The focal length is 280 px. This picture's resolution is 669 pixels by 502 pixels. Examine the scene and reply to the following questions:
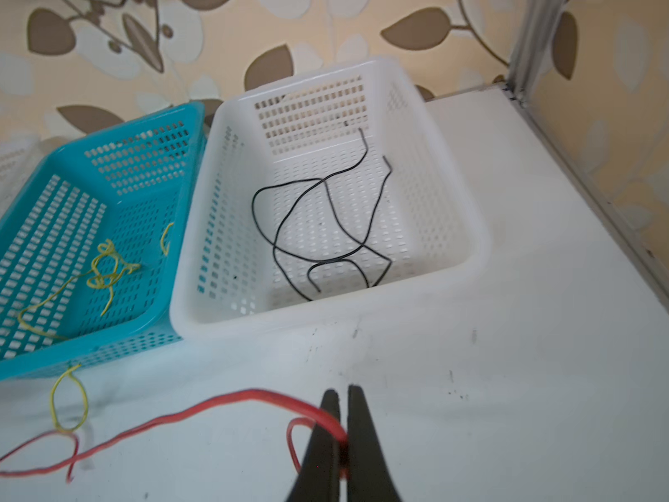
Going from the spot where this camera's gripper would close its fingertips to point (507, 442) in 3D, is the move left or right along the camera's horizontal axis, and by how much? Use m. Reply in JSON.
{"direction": "right", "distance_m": 0.137}

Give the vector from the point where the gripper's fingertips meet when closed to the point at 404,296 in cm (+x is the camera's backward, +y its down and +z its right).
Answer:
(-10.5, -1.8, 4.9)

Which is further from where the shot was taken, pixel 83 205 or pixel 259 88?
pixel 83 205

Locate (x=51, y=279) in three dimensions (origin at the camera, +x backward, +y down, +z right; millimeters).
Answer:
(-386, 34, -374)

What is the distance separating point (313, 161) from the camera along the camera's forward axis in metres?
0.451

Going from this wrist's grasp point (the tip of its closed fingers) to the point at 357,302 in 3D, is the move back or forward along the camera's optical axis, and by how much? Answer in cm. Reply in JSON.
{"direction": "forward", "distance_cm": 10.9}

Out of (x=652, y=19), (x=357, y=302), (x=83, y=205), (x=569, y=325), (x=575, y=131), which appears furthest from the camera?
(x=83, y=205)

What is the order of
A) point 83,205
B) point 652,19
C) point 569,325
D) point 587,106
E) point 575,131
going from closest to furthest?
point 569,325 → point 652,19 → point 587,106 → point 575,131 → point 83,205

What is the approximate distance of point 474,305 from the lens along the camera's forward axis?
0.286 meters

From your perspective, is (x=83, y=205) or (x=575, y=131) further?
(x=83, y=205)

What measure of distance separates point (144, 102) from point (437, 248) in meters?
0.552

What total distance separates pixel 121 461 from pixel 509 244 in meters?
0.452

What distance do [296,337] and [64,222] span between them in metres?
0.395

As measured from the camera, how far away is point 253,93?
408 mm

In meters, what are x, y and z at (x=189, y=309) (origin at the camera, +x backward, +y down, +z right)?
(-0.236, 0.045, -0.118)

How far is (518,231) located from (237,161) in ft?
1.201

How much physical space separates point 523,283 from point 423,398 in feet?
0.499

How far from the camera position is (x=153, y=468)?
27.7cm

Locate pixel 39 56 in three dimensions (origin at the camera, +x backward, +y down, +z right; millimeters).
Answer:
(-442, -282, -456)

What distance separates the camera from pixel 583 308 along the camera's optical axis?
26.2cm

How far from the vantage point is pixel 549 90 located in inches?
17.48

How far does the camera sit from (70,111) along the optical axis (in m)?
0.509

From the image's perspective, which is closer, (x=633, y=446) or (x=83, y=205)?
(x=633, y=446)

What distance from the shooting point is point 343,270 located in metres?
0.335

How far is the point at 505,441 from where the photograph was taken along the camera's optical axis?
226 mm

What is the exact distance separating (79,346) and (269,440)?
0.580ft

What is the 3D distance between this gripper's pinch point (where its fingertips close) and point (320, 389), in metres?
0.199
